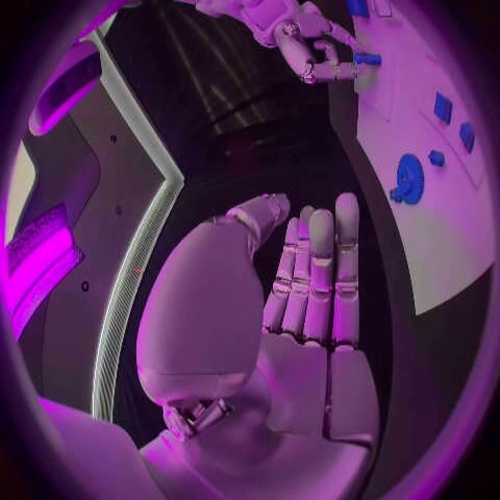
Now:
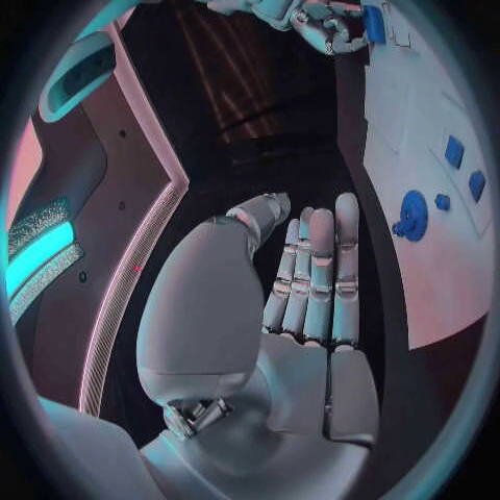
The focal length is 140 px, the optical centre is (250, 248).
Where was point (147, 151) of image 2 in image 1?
[139, 152]
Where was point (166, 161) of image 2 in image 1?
[159, 161]
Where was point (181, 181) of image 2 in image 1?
[176, 178]
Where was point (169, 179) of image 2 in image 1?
[163, 177]
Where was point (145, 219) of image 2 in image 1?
[142, 220]
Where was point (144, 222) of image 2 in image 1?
[141, 223]
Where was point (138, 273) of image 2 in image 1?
[139, 275]
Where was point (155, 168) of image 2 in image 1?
[149, 168]
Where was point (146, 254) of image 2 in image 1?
[146, 255]
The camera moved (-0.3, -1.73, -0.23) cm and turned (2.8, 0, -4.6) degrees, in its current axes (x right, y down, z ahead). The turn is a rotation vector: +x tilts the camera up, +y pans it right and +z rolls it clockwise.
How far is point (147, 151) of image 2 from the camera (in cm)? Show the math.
Match in image 1: (139, 152)
Lens distortion: too large to triangulate
Depth by eye ≈ 97.2 cm
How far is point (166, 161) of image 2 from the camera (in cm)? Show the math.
Match in image 1: (159, 161)
Lens distortion: too large to triangulate
Depth by eye ≈ 117.0 cm
